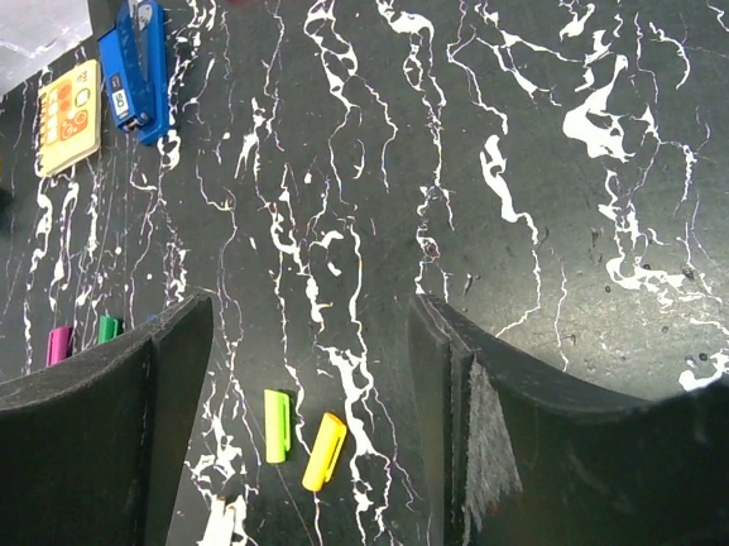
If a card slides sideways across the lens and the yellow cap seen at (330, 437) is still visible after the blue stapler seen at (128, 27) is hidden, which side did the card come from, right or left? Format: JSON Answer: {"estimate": "left"}
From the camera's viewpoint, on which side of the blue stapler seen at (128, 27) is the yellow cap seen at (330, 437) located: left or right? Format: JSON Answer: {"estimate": "right"}
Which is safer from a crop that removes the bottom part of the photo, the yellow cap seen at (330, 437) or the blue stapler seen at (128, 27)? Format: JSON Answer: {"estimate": "the blue stapler"}
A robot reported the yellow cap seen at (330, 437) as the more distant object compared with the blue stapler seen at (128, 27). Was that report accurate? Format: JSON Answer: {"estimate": "no"}
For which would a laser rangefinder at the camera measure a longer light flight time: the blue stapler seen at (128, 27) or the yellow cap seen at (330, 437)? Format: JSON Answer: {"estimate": "the blue stapler"}
